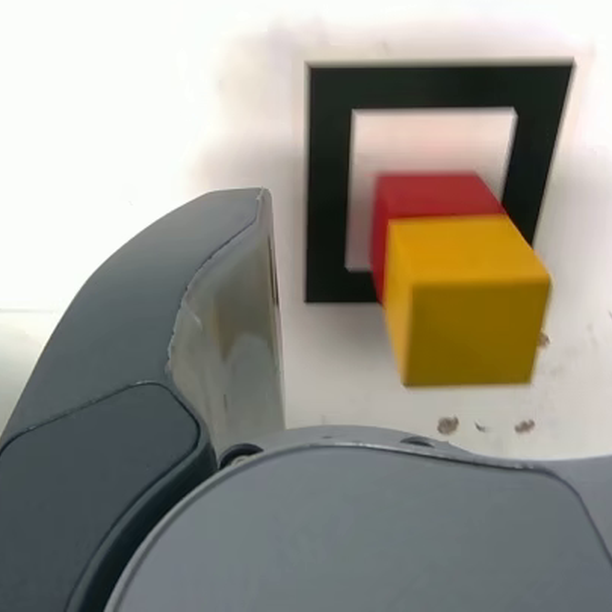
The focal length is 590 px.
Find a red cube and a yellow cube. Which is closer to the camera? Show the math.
Red cube: pixel (404, 195), depth ≈ 21.7 cm
Yellow cube: pixel (467, 286), depth ≈ 16.8 cm
Compare the depths: 16.8 < 21.7
Closer to the camera: yellow cube
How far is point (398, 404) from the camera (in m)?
0.297
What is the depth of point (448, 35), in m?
0.210
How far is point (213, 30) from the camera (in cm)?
21.1
